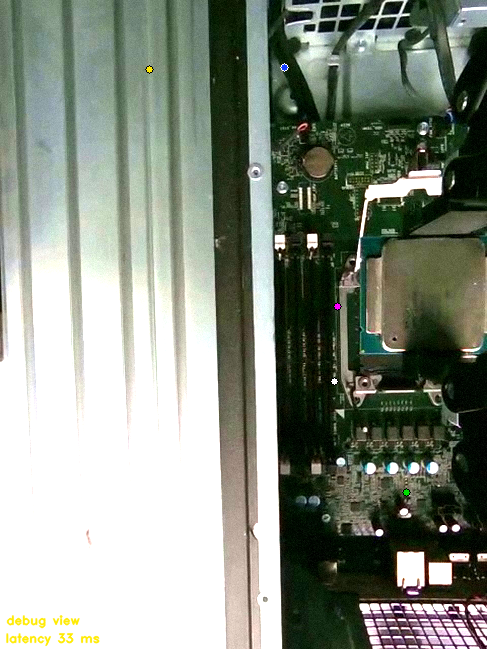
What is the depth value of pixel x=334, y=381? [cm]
27.4 centimeters
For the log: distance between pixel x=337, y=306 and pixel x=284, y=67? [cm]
17.0 centimeters
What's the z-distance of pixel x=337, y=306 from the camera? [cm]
27.1 centimeters
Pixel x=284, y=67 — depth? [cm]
27.5 centimeters
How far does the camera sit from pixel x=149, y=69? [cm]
30.1 centimeters
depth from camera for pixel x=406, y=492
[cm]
27.4 centimeters
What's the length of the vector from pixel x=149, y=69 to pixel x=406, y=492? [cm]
36.1 centimeters
